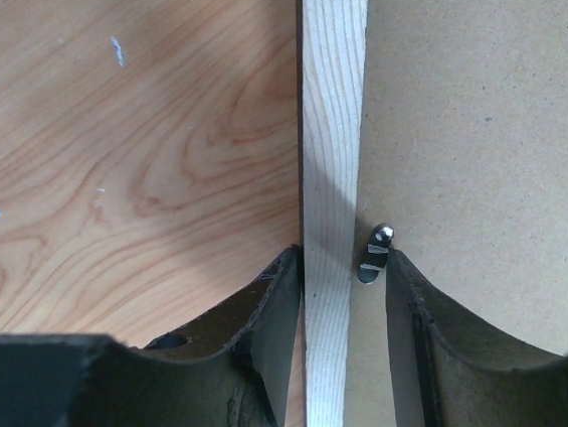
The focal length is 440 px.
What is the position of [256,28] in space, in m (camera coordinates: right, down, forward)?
(-0.007, -0.050, 0.118)

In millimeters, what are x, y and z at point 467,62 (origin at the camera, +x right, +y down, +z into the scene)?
(53, -44, 119)

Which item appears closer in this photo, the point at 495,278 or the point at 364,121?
the point at 364,121

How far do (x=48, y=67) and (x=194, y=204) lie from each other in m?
0.053

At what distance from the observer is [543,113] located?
0.127 meters

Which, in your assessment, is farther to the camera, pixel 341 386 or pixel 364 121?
pixel 341 386

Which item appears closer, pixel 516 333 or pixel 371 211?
pixel 371 211

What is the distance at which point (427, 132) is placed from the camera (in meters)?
0.130

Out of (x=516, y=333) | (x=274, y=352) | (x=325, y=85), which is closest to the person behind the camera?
(x=274, y=352)

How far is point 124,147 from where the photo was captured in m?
0.134

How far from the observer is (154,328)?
172 millimetres

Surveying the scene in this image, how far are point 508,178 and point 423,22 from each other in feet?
0.199

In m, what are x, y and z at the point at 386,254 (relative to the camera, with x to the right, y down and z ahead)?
(0.037, 0.014, 0.151)

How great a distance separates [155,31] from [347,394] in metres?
0.157

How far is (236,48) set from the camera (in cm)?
12.1

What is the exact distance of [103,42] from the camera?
119mm

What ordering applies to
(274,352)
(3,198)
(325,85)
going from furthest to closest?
(3,198)
(325,85)
(274,352)

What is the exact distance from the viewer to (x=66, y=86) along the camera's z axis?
125 mm

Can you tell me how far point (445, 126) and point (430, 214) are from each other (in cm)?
3.1

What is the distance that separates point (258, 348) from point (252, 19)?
0.284ft

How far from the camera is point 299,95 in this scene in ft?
0.407

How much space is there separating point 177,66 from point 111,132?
0.028m

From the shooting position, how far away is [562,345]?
17.8 centimetres
